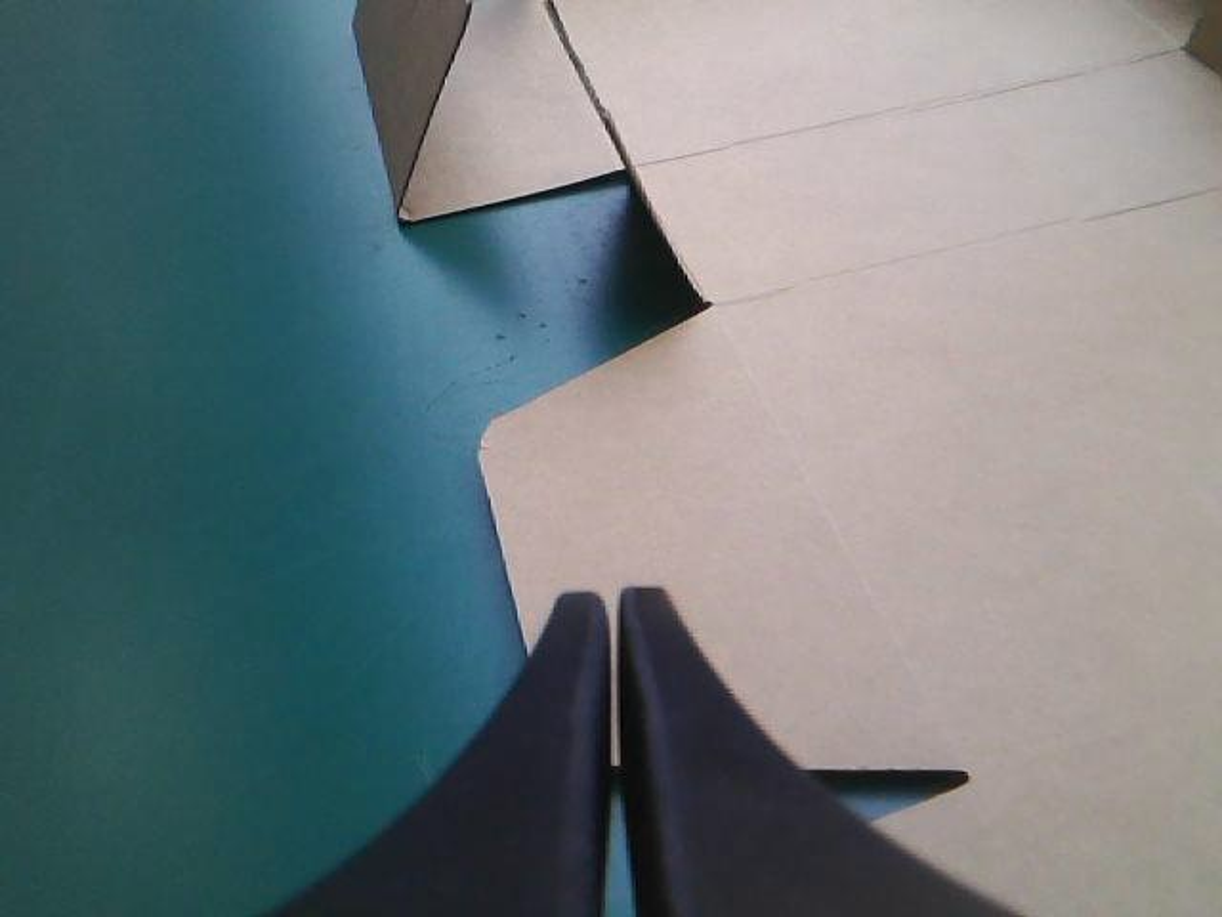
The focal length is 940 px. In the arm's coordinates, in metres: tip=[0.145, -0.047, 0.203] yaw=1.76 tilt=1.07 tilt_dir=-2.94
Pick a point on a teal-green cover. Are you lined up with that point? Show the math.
Teal-green cover: pixel (212, 497)
Where the gripper would land if lowered vertically: below the picture
Gap right in the picture ≈ -0.134 m
Gap up in the picture ≈ 0.131 m
Picture right, in the arm's axes = (cos(yaw), sin(yaw)) = (cos(1.76), sin(1.76)) = (-0.188, 0.982)
Picture up, in the arm's axes = (-sin(yaw), cos(yaw)) = (-0.982, -0.188)
Move = gap right × picture right + gap up × picture up = -0.134 × (-0.188, 0.982) + 0.131 × (-0.982, -0.188) = (-0.103, -0.156) m
Target = tip + move = (0.145, -0.047) + (-0.103, -0.156) = (0.042, -0.203) m
Distance to move = √((-0.103)² + (-0.156)²) = 0.187 m
Lined up (within 0.02 m)? 0.187 ≥ 0.02, so no
